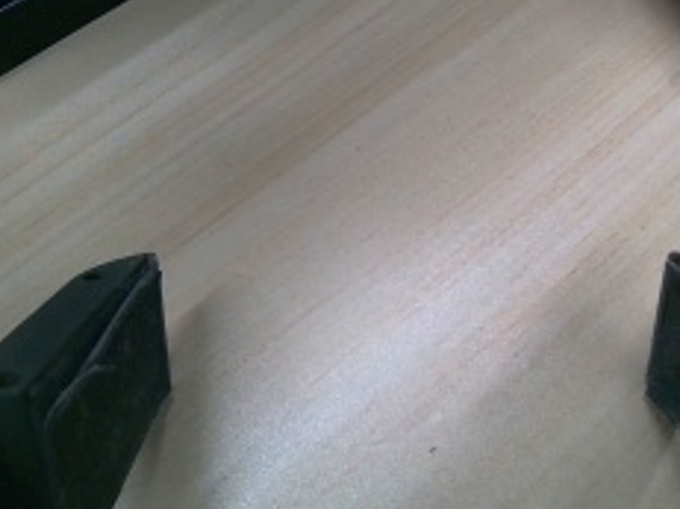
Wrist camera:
Q1. The surface at (148,89) — depth?
A1. 0.133 m

Q2. Could you tell me how far apart the surface at (257,375) and the surface at (80,204) really are?
A2. 0.048 m

Q3. How far does the surface at (80,204) lie from the point of view of this shot?
A3. 0.120 m

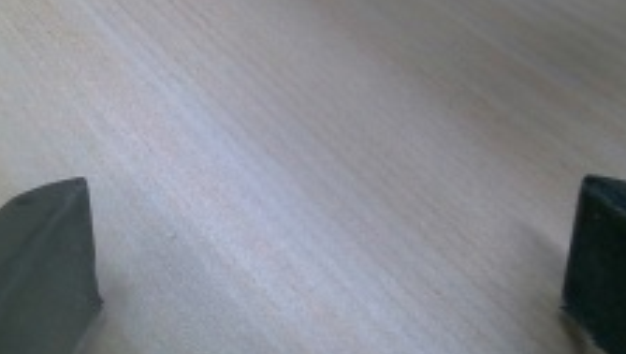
Q4. The surface at (155,335) — depth?
A4. 0.099 m

Q5. Could you tell me how far apart the surface at (94,88) and the surface at (141,63) really are?
A5. 0.011 m

Q6. How far does the surface at (71,282) lie from the point of view of this shot?
A6. 0.080 m

